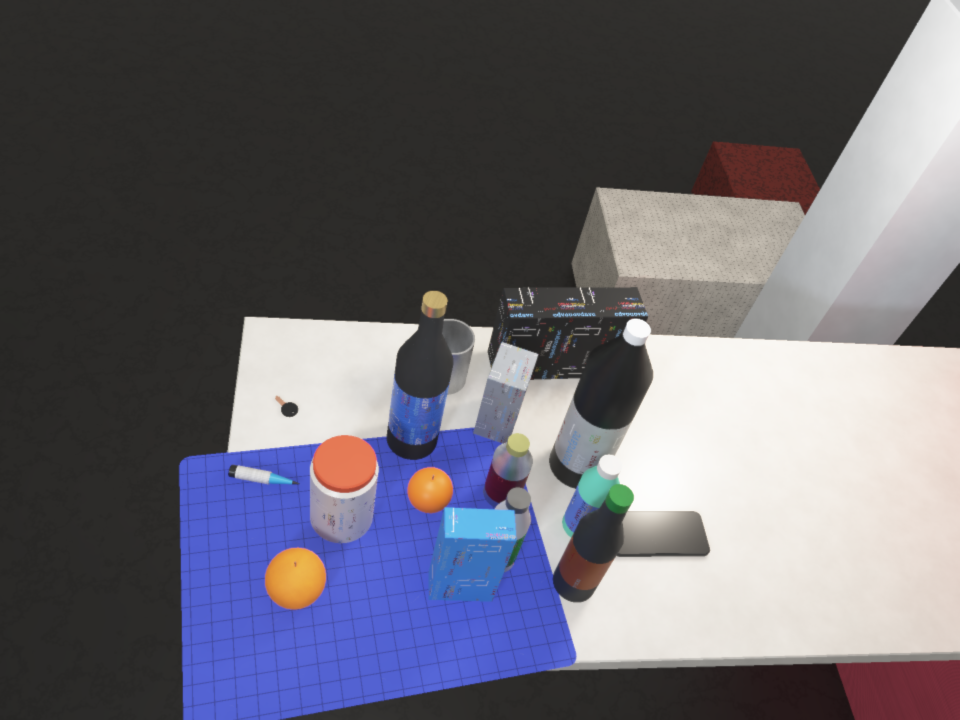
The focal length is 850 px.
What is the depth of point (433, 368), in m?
1.094
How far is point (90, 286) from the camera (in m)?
2.380
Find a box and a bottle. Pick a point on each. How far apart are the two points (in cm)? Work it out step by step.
Box: at (504, 392), depth ~ 119.6 cm
Bottle: at (591, 491), depth ~ 111.4 cm
Gap across the image ~ 16.9 cm
Depth gap = 119.6 - 111.4 = 8.2 cm
Total distance = sqrt(gap across the image**2 + depth gap**2) = sqrt(16.9**2 + 8.2**2) = 18.8 cm
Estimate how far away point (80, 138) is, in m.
2.766
